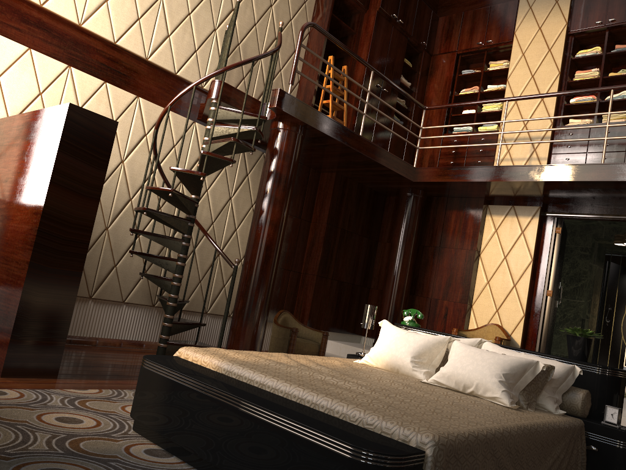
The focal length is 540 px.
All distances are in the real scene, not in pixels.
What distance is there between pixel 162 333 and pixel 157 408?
2173 mm

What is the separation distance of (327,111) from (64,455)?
4839mm

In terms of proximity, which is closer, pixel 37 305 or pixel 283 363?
pixel 283 363

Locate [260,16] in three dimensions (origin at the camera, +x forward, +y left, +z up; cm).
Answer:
(563, 55, 226)

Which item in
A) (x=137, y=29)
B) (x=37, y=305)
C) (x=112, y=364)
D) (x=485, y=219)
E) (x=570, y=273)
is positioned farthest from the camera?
(x=570, y=273)

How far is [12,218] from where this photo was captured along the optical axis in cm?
328

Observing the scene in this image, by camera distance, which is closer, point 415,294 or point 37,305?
point 37,305

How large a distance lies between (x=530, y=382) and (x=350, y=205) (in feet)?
12.8

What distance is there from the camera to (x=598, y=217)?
18.1 feet

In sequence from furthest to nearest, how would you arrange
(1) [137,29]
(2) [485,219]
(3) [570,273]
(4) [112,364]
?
1. (3) [570,273]
2. (2) [485,219]
3. (1) [137,29]
4. (4) [112,364]

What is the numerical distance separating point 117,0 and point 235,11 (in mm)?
966

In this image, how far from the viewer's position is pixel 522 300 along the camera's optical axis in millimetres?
5723

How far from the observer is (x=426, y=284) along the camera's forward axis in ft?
21.0

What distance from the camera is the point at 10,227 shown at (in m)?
3.27

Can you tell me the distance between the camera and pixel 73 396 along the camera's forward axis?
2784 millimetres

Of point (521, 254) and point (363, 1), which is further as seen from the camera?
point (363, 1)

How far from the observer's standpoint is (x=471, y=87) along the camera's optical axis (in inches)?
280

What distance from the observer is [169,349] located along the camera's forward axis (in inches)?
173

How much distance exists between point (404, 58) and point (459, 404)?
5361mm

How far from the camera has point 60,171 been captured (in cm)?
306

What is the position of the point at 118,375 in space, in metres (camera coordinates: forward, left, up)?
(3.53, 1.26, -0.91)

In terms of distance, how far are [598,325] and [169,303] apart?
18.0ft

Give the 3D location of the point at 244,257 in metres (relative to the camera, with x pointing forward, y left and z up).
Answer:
(4.74, 0.60, -0.20)
